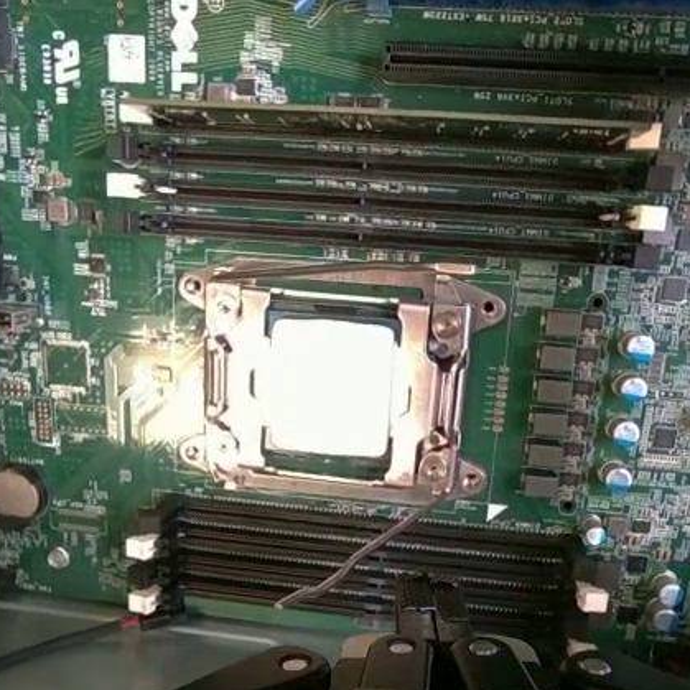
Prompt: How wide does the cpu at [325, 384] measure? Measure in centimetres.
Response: 4.0 centimetres

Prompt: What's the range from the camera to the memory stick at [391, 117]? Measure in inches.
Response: 6.4 inches

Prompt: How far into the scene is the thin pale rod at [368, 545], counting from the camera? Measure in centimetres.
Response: 19.9 centimetres

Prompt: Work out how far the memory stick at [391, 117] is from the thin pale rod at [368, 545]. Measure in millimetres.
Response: 121 millimetres

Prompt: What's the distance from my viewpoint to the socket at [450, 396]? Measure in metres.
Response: 0.200 metres

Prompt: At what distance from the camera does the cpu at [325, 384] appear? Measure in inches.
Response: 7.9 inches

